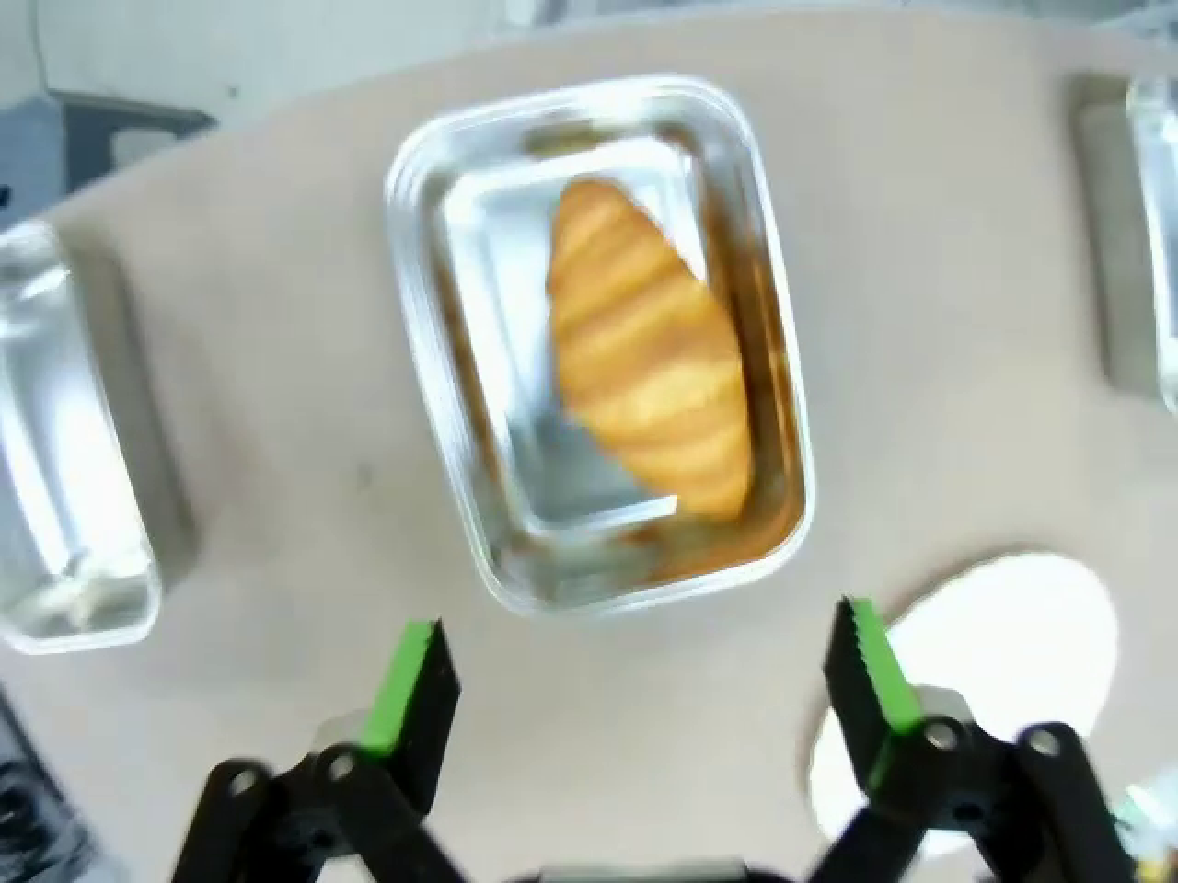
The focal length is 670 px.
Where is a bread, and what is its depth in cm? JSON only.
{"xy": [645, 341], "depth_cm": 23.1}
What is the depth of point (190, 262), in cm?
25.2
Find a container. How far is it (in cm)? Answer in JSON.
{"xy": [571, 538], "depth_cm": 28.4}
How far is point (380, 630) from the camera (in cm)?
30.1
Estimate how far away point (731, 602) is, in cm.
30.9
